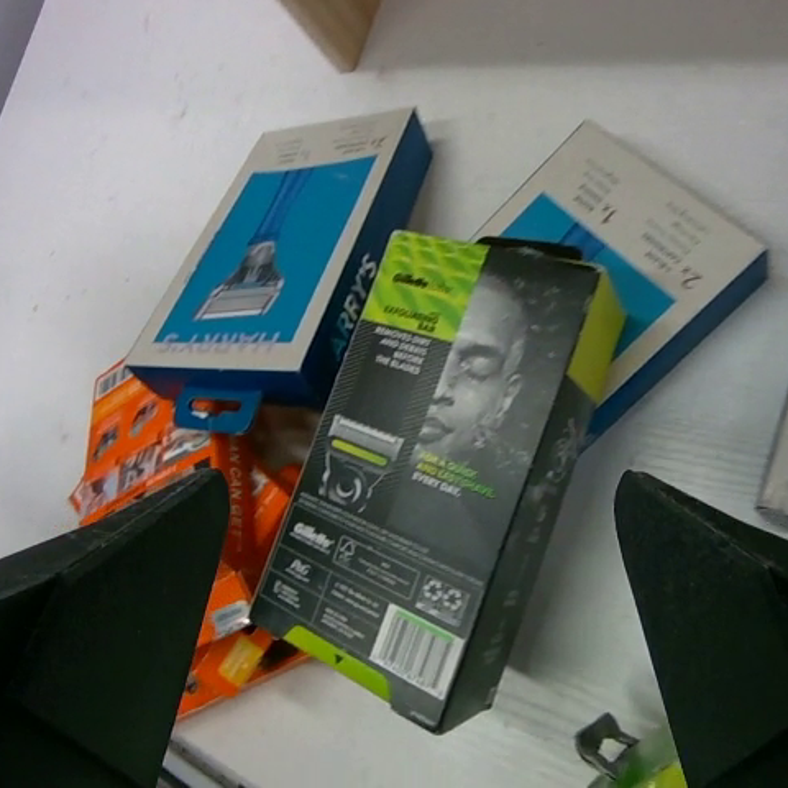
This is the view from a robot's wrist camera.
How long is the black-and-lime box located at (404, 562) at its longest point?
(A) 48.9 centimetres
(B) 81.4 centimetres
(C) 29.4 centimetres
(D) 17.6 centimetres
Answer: (D)
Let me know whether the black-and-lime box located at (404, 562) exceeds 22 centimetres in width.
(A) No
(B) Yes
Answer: (A)
